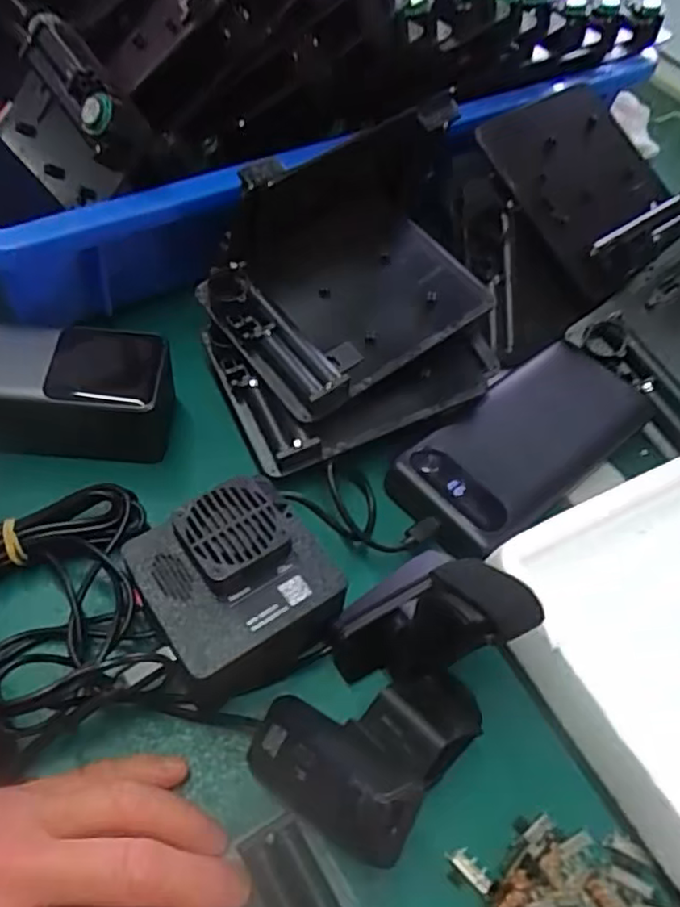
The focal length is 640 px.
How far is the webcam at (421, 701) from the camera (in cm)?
25.3
